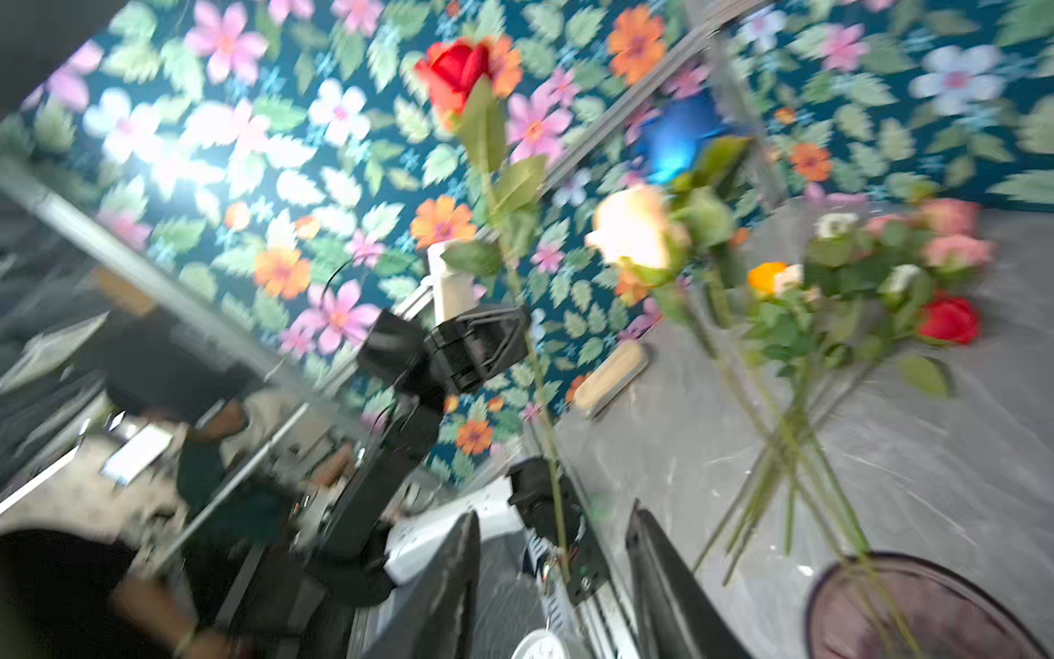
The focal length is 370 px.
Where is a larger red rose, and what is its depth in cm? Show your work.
Position in the image: (953, 323)
Edge pixels: (947, 341), (954, 297)
Apparent size = √((954 - 947)² + (341 - 297)²) = 45 px
Real size ≈ 5.0 cm
Distance from the camera = focal length · real size / apparent size = 370 · 5.0 / 45 = 41.1 cm
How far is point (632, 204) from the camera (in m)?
0.221
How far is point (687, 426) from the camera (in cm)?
61.4
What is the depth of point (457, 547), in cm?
7.7
